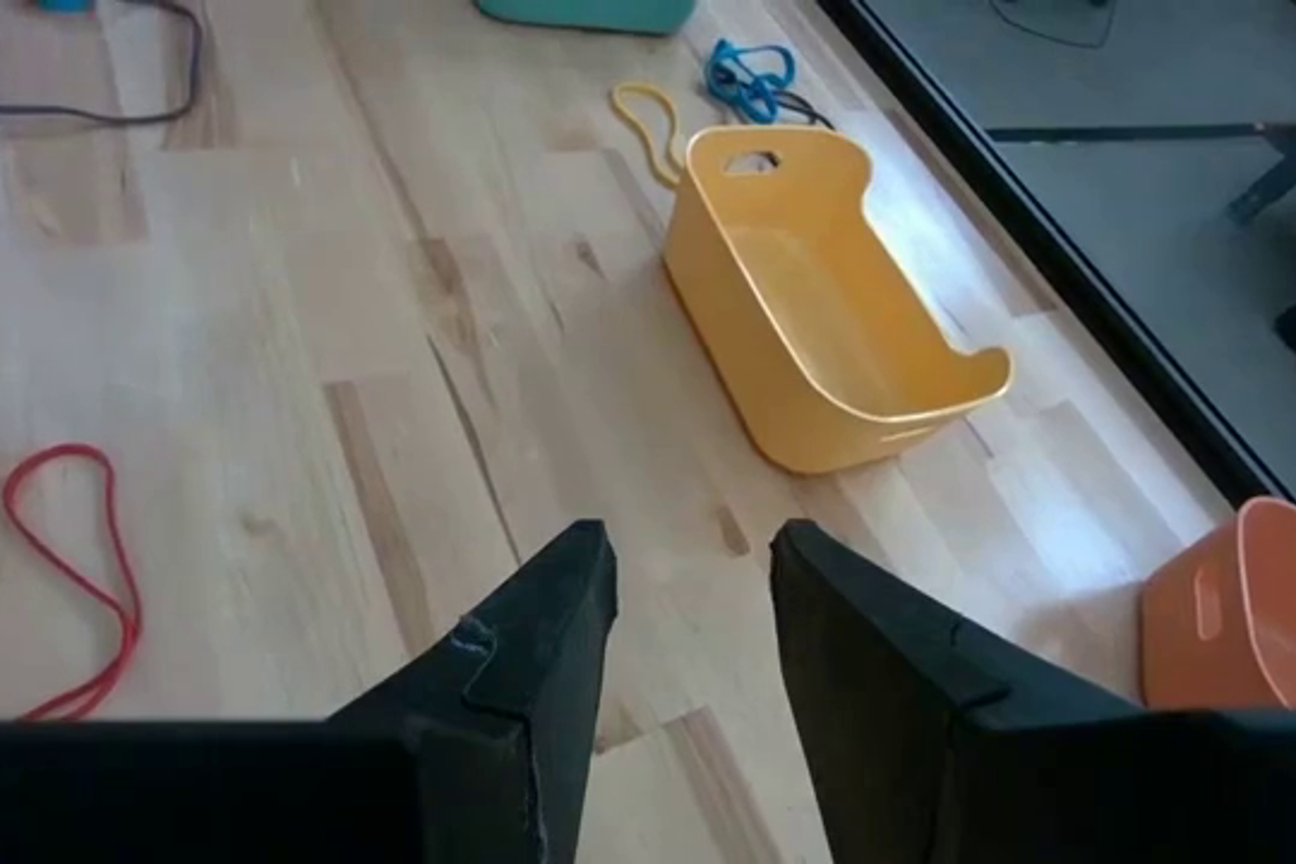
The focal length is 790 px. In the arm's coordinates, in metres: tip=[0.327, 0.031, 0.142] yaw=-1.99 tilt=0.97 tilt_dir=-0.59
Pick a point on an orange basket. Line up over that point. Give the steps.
Orange basket: at (1270, 608)
Going straight down, the gripper lands at: (537, 764)
Gap right in the image ≈ 0.321 m
Gap up in the image ≈ 0.078 m
Image right, in the arm's axes = (cos(yaw), sin(yaw)) = (cos(-1.99), sin(-1.99)) = (-0.407, -0.913)
Image up, in the arm's axes = (-sin(yaw), cos(yaw)) = (0.913, -0.407)
Move = gap right · image right + gap up · image up = 0.321 · (-0.407, -0.913) + 0.078 · (0.913, -0.407) = (-0.059, -0.325) m
Target = tip + move = (0.327, 0.031) + (-0.059, -0.325) = (0.268, -0.294) m
Length of the move = √((-0.059)² + (-0.325)²) = 0.330 m
Already lined up (within 0.02 m)? 0.330 ≥ 0.02, so no
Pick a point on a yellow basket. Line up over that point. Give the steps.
Yellow basket: at (850, 380)
Going straight down, the gripper lands at: (537, 764)
Gap right in the image ≈ 0.133 m
Gap up in the image ≈ 0.172 m
Image right, in the arm's axes = (cos(yaw), sin(yaw)) = (cos(-1.99), sin(-1.99)) = (-0.407, -0.913)
Image up, in the arm's axes = (-sin(yaw), cos(yaw)) = (0.913, -0.407)
Move = gap right · image right + gap up · image up = 0.133 · (-0.407, -0.913) + 0.172 · (0.913, -0.407) = (0.103, -0.191) m
Target = tip + move = (0.327, 0.031) + (0.103, -0.191) = (0.430, -0.160) m
Length of the move = √(0.103² + (-0.191)²) = 0.217 m
Already lined up (within 0.02 m)? 0.217 ≥ 0.02, so no
